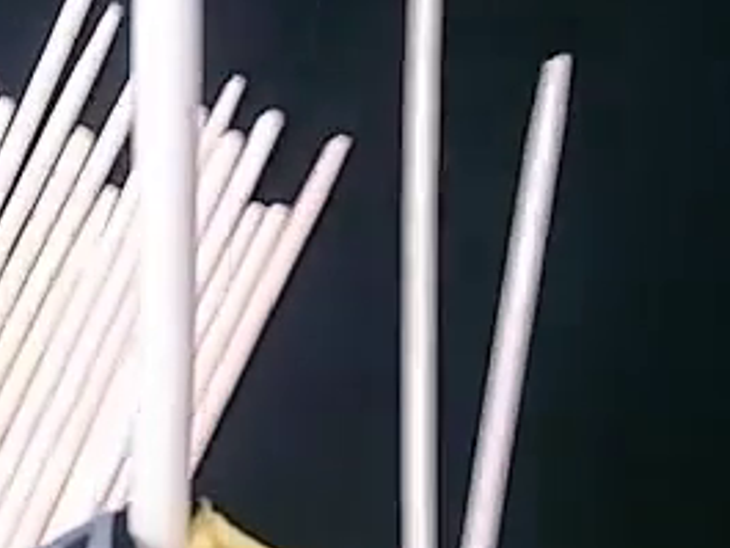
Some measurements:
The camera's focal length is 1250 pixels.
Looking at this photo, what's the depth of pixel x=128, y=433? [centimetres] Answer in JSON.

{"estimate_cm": 27.4}

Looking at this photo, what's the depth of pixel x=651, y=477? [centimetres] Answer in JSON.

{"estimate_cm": 29.3}

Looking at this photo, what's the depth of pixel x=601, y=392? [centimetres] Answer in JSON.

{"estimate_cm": 29.6}

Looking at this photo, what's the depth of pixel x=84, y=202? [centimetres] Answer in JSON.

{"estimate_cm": 28.5}

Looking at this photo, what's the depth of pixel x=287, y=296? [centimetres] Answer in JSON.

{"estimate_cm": 29.0}

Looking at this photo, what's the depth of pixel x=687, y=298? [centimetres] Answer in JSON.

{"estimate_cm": 30.4}

